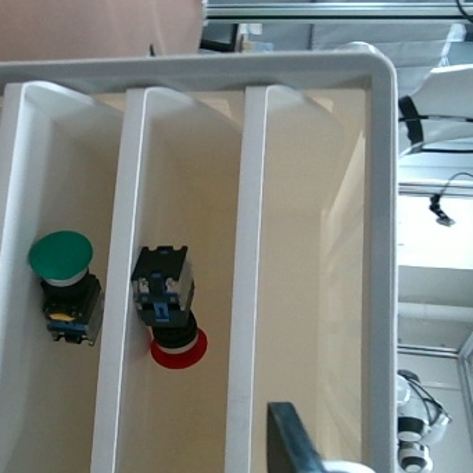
Along the gripper's pointing direction, the green-capped button @ (63, 283) lies ahead of the fingertips by 0.158 m.
In the pointing direction, the distance still to close between the jaws and the red-capped button @ (169, 312) is 0.155 m.
From the hand's current position, the red-capped button @ (169, 312) is to the right.
Lining the jaws up with the green-capped button @ (63, 283) requires a translation of 0.052 m left and 0.010 m up.
